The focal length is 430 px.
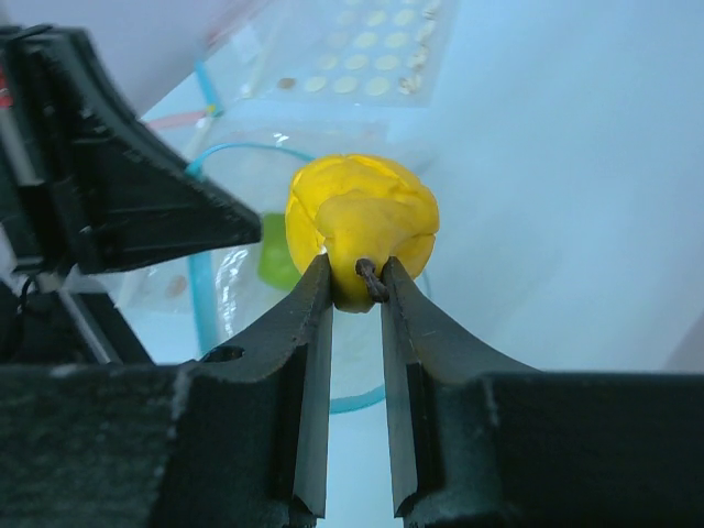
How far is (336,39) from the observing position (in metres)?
0.690

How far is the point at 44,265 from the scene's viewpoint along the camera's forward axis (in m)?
0.193

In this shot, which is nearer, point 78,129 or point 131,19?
point 78,129

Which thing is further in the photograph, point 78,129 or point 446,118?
point 446,118

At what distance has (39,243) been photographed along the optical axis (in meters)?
0.190

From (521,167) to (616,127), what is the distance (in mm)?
112

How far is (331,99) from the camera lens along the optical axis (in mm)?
612

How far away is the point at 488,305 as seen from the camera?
39.7 centimetres

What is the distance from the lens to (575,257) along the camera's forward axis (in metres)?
0.400

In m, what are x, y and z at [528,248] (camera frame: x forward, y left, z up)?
(0.418, -0.168, 0.001)

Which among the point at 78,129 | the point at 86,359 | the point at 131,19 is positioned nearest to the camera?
the point at 78,129

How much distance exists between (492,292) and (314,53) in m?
0.490

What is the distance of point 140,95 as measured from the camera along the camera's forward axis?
64.9 centimetres

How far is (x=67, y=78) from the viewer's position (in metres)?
0.180

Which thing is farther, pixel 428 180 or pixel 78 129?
pixel 428 180

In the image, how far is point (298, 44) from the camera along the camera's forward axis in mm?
706

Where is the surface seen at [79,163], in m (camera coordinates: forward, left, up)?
(0.192, 0.125, 0.038)

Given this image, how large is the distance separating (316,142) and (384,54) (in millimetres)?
184

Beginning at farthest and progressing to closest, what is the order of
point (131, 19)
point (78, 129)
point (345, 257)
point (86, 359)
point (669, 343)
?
point (131, 19) → point (86, 359) → point (669, 343) → point (78, 129) → point (345, 257)

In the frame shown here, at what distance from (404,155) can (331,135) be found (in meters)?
0.110

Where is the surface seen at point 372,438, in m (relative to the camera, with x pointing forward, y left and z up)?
(0.359, -0.013, -0.162)

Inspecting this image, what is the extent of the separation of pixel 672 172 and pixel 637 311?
0.526 ft

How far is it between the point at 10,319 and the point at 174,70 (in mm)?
439
